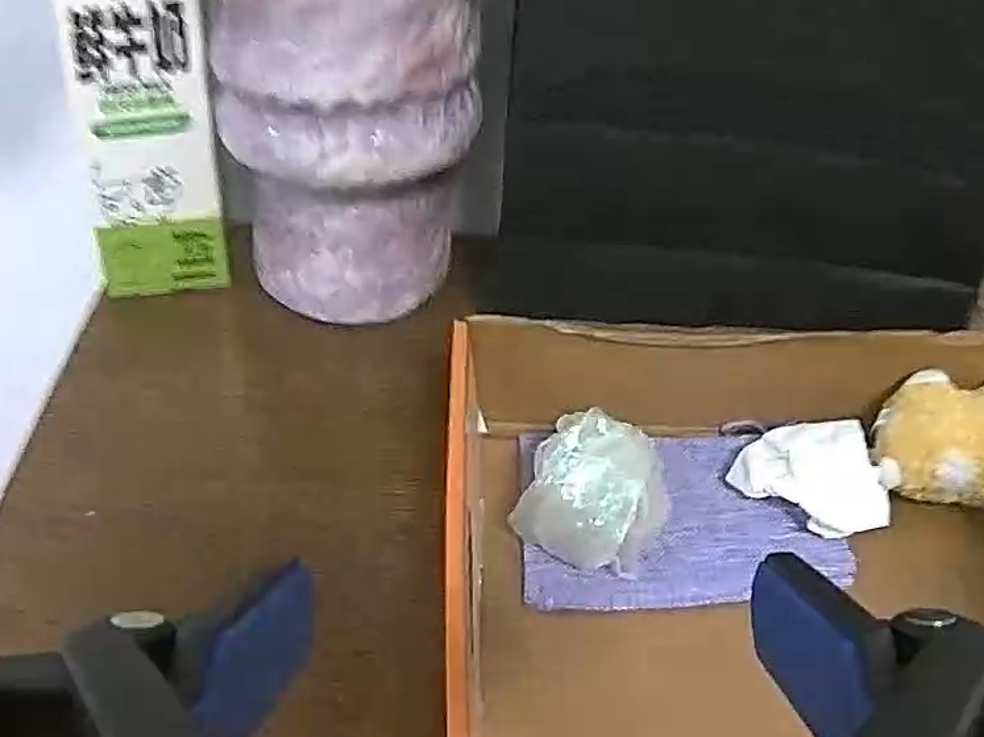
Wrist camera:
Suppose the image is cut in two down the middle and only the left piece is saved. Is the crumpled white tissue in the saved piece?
No
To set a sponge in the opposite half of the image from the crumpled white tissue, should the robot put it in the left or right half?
Left
